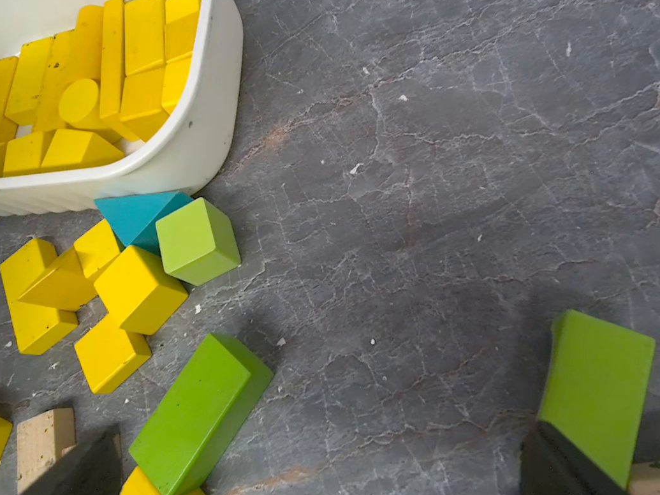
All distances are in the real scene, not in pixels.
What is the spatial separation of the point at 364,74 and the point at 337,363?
0.155 metres

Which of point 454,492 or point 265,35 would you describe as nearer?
point 454,492

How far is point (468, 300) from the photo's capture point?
206 millimetres

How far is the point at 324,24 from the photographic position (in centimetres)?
27.0

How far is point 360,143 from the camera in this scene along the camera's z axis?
9.50 inches

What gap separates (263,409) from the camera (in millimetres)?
217

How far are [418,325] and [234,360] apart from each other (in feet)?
0.285

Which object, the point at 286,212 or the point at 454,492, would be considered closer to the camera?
the point at 454,492

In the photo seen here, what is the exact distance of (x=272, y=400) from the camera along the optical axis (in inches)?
8.53

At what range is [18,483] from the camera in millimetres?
224

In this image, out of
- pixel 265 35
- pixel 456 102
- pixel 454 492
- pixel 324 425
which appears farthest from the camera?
pixel 265 35

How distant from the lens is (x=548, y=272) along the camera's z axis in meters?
0.200

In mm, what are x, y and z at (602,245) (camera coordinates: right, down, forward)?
(122, -2, 198)

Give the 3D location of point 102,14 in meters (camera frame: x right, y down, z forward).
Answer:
(-0.161, -0.153, 0.287)

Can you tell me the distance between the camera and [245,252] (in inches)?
9.50

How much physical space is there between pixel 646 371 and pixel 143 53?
0.965 ft

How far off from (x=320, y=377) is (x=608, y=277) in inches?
5.37

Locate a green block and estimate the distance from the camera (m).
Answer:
(597, 385), 0.159 m
